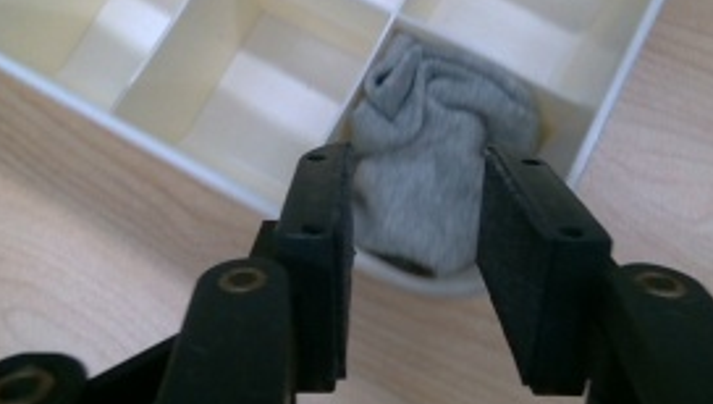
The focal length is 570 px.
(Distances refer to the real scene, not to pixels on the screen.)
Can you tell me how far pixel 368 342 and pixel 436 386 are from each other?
2.7cm

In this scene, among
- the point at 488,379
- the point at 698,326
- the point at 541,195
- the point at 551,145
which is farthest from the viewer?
the point at 488,379

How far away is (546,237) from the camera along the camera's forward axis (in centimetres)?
7.4

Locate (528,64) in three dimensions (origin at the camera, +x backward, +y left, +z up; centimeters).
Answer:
(-20.5, -6.3, 5.0)

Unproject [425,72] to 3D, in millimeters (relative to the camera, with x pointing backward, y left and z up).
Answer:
(-162, -20, 37)

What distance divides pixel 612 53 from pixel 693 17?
94 millimetres

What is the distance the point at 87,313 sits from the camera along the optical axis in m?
0.20

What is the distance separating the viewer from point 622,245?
0.638 feet

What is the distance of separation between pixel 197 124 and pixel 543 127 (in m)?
0.12

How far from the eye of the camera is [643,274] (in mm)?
71

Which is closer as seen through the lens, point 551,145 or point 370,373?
point 551,145

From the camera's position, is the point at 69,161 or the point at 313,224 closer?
the point at 313,224

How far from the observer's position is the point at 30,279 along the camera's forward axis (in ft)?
0.68

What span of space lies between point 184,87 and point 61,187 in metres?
0.06

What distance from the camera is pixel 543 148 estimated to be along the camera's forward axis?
169mm

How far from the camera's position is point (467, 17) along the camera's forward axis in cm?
20.9

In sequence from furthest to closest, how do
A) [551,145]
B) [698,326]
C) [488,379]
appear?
[488,379]
[551,145]
[698,326]

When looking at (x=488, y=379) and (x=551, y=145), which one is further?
(x=488, y=379)

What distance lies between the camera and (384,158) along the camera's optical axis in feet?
0.53

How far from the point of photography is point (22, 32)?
19.1 centimetres

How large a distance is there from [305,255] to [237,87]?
0.15m

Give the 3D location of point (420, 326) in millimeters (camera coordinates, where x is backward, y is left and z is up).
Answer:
(-195, -22, -42)

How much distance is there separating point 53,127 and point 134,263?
6.1 centimetres
